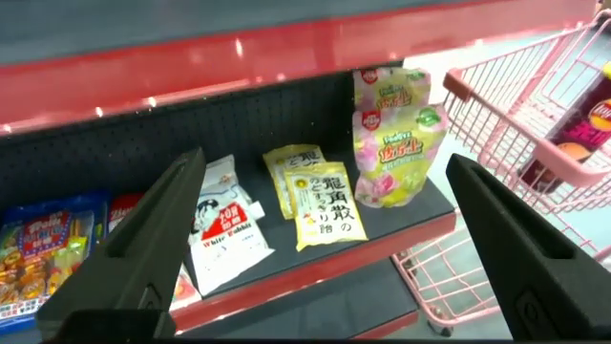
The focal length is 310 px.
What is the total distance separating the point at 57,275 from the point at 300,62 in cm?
52.2

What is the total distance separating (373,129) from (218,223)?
31.7cm

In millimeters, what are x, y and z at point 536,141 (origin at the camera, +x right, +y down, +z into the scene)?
(339, -52, 452)

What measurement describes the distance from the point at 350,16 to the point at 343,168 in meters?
0.44

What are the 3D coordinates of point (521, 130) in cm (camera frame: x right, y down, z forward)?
(32.5, -7.0, 46.2)

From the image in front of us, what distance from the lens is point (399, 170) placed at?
0.58m

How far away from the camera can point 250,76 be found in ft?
0.81

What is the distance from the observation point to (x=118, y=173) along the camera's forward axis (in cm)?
62.5

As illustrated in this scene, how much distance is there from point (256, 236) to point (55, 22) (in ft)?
1.31

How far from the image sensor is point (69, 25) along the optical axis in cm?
24.9

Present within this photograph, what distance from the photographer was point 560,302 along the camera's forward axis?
0.07 metres

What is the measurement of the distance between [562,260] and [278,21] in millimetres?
235

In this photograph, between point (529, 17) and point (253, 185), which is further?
point (253, 185)

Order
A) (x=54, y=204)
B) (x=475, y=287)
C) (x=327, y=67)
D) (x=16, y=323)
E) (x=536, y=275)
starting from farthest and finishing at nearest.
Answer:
1. (x=475, y=287)
2. (x=54, y=204)
3. (x=16, y=323)
4. (x=327, y=67)
5. (x=536, y=275)

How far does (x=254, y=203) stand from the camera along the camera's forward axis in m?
0.64

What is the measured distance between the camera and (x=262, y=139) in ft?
2.29

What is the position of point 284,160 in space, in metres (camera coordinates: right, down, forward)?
(-0.039, -0.039, 0.695)

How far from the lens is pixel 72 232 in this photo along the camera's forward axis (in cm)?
55.3

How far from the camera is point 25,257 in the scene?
1.710 feet

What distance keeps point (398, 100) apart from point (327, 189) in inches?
9.39

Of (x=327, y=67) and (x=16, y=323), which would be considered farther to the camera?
(x=16, y=323)

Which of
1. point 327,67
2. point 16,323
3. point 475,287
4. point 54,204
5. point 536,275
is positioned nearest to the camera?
point 536,275

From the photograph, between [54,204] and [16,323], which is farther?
[54,204]
